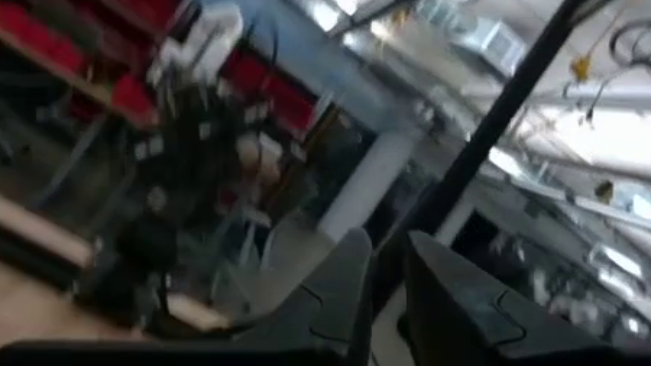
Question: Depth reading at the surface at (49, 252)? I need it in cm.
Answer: around 76 centimeters

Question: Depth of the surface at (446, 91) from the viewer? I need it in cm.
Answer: around 472 centimeters

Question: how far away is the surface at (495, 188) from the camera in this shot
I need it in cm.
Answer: around 518 centimeters

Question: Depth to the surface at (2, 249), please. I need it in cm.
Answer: around 70 centimeters

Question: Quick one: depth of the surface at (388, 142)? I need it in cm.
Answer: around 539 centimeters

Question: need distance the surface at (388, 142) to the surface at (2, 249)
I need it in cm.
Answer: around 487 centimeters

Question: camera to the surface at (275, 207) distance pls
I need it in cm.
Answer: around 371 centimeters

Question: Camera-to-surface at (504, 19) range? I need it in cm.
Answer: around 369 centimeters

